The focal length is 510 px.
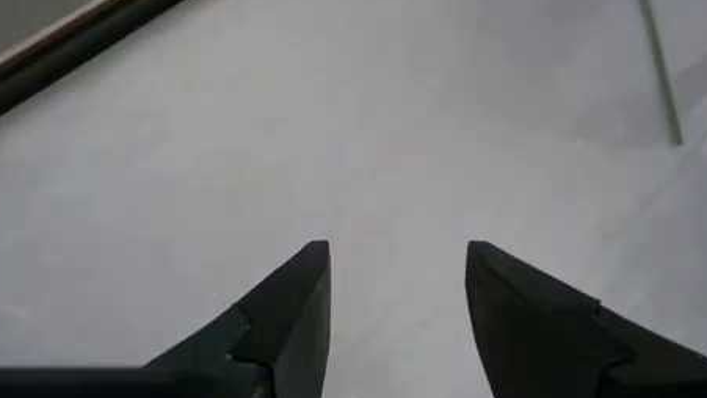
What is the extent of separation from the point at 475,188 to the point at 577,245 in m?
0.080

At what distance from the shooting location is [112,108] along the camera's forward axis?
0.345m

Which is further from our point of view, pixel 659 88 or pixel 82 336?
pixel 659 88

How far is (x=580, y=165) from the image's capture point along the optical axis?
36.7 cm

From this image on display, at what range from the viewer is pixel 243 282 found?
1.057 feet

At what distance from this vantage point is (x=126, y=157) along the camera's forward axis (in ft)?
1.104

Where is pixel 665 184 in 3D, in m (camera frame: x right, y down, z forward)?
(0.229, -0.011, 0.369)

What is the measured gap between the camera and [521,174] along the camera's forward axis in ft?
1.182

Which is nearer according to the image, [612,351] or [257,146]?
[612,351]

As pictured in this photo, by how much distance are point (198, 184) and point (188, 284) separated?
0.066 metres

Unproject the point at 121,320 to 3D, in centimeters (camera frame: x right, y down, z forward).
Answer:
(-14.0, 7.3, 30.9)

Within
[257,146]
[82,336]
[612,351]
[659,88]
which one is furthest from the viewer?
[659,88]

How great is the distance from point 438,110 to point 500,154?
0.055 meters

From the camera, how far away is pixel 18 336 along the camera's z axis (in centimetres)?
30.2

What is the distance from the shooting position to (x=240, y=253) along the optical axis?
0.327m

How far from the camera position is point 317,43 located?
0.374 meters

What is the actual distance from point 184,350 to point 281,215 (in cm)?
27.4

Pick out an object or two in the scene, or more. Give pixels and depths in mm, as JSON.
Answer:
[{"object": "thin green stem", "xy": [649, 19], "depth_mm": 410}]
